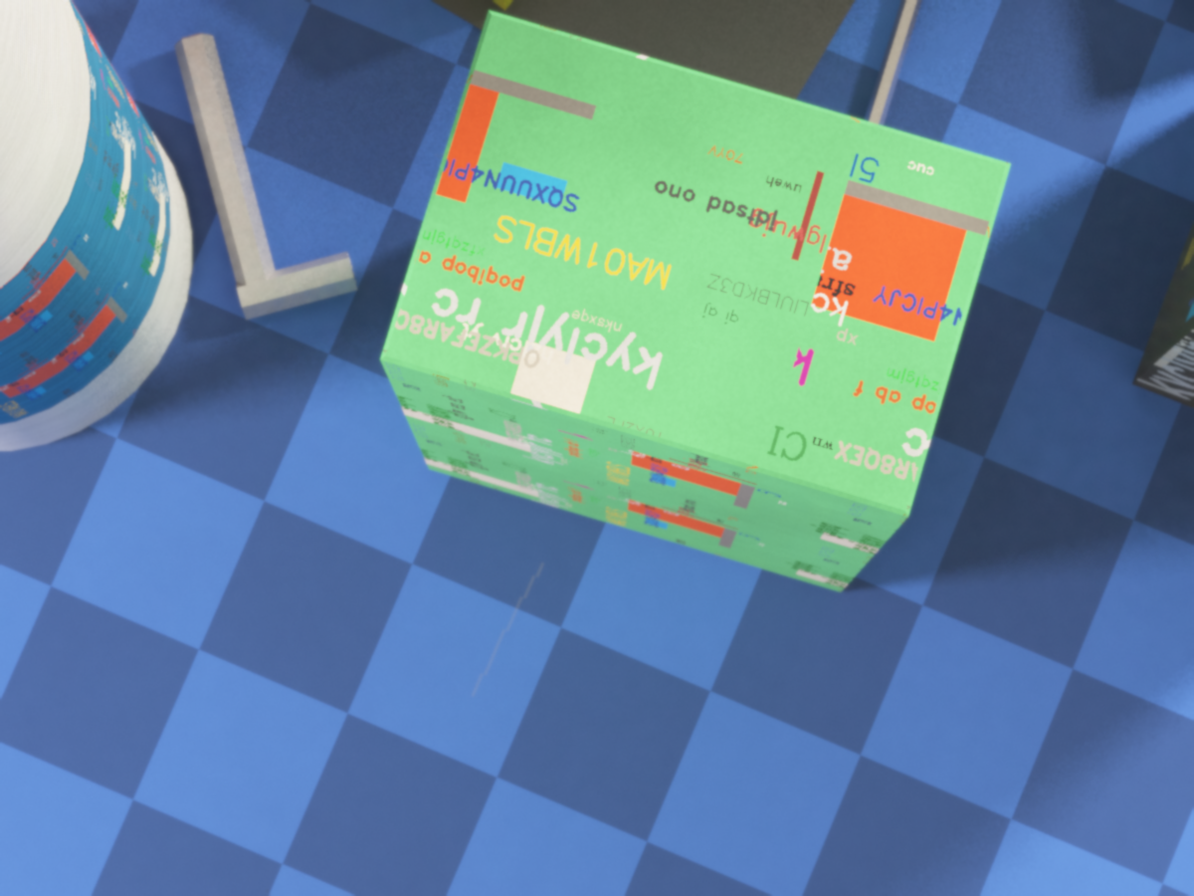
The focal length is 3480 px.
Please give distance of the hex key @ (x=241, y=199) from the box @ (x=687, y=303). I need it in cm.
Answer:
roughly 19.4 cm
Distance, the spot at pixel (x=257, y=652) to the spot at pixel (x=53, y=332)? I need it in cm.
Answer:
roughly 11.8 cm
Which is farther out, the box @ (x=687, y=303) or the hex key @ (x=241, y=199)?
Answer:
the hex key
